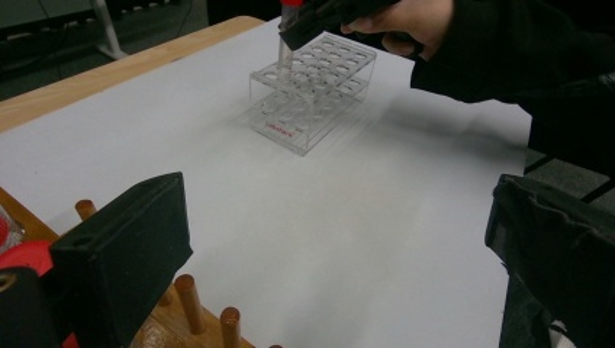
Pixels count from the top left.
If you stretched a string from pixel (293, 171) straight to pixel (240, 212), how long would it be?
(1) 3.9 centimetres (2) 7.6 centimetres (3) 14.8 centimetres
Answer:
2
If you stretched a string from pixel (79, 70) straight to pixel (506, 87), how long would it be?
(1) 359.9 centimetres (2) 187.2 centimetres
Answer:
2
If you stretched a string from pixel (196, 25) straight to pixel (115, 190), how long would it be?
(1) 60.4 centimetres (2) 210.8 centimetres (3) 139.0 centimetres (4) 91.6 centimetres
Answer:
2
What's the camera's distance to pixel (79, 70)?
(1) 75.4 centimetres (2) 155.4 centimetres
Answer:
2
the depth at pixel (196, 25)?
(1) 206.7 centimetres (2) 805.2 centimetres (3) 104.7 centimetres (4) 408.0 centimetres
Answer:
1
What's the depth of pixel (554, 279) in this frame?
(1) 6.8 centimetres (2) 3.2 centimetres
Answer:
1
